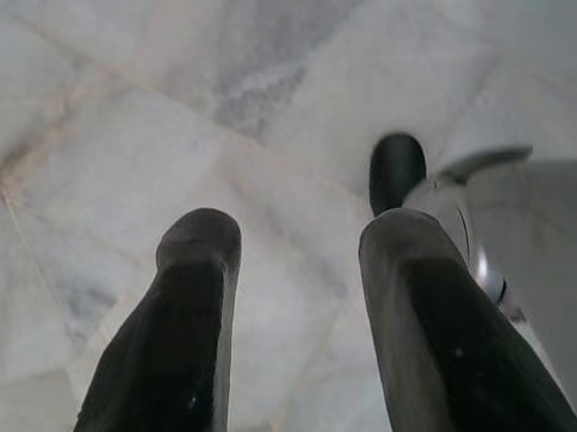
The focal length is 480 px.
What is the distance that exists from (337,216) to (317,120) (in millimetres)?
124

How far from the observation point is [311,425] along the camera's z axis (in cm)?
67.4

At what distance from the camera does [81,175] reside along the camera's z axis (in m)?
0.635

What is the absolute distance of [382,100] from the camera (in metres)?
0.594

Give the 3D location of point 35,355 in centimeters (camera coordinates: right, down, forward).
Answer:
(-37.2, 20.5, 68.6)

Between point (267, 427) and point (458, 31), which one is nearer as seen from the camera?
point (458, 31)

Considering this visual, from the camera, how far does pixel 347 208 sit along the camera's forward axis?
0.620 m

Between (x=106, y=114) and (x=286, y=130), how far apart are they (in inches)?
9.39

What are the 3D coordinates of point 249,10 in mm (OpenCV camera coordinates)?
(-49, -259, 593)

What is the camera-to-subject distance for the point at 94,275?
0.657 meters

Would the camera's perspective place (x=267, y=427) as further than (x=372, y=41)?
Yes

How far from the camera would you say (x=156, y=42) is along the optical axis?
604mm

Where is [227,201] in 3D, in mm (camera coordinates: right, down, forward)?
(-81, -19, 626)

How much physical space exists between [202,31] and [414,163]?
1.022 ft

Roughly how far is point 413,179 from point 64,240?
18.54 inches

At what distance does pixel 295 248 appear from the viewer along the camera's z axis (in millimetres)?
633

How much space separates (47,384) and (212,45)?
0.544 m

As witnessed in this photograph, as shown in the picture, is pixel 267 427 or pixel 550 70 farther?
pixel 267 427

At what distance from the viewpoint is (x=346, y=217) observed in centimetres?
62.1

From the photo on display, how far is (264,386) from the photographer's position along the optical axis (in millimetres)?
671

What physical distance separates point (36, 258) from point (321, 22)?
50.1 cm
